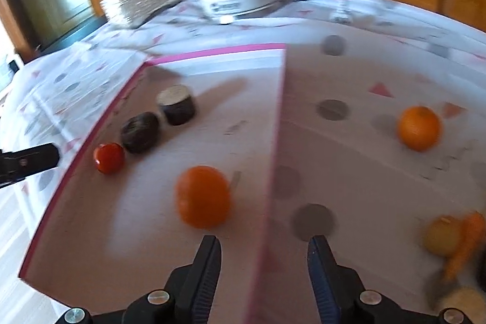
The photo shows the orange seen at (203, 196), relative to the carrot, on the left.
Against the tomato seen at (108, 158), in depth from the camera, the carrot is closer.
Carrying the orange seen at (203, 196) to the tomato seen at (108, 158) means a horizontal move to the left in the frame.
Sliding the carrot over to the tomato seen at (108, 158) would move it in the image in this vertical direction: up.
